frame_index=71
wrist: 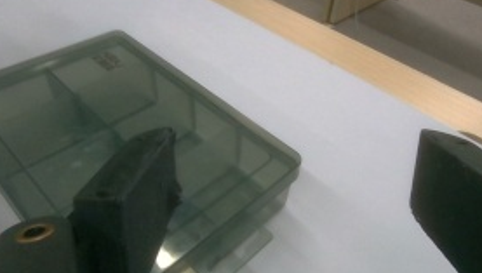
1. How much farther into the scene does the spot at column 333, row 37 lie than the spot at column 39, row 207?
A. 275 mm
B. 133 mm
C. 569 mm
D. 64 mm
A. 275 mm
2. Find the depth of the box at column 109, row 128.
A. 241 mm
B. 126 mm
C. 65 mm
A. 241 mm
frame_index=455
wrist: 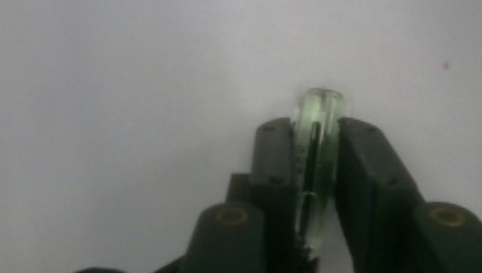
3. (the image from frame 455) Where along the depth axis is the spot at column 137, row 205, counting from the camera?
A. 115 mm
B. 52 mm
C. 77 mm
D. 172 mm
A. 115 mm
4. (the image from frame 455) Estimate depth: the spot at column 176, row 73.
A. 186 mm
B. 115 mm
B. 115 mm
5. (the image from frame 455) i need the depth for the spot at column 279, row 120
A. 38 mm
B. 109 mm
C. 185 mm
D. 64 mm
B. 109 mm
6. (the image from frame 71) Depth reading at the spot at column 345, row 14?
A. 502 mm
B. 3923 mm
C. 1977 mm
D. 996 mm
C. 1977 mm
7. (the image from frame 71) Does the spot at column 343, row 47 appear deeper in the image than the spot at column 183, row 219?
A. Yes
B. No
A. Yes
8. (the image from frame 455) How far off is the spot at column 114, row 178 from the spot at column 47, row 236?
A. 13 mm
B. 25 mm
B. 25 mm
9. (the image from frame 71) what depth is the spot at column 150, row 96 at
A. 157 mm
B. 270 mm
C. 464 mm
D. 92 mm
B. 270 mm
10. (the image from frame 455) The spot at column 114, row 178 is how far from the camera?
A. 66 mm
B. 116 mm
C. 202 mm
B. 116 mm
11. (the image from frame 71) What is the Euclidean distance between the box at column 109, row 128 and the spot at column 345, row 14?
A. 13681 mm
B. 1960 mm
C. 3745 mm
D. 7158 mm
B. 1960 mm
